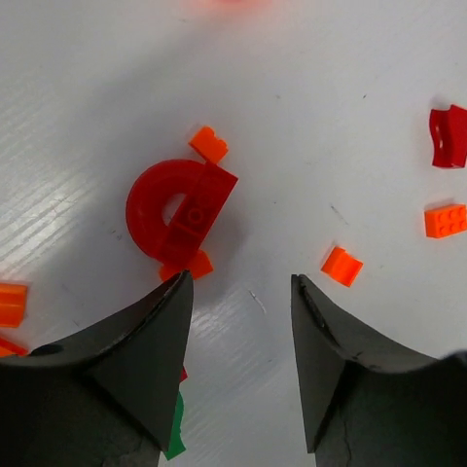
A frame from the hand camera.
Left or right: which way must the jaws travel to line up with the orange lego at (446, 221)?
right
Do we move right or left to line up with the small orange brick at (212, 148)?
left
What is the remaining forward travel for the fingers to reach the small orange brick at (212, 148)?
6.2 cm
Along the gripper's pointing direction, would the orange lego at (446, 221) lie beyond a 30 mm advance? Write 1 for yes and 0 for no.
1
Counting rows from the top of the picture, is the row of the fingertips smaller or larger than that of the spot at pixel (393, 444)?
smaller
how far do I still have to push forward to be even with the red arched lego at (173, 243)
1.9 cm
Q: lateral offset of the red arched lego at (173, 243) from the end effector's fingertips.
left 2.9 cm
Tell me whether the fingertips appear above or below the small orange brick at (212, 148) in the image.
below
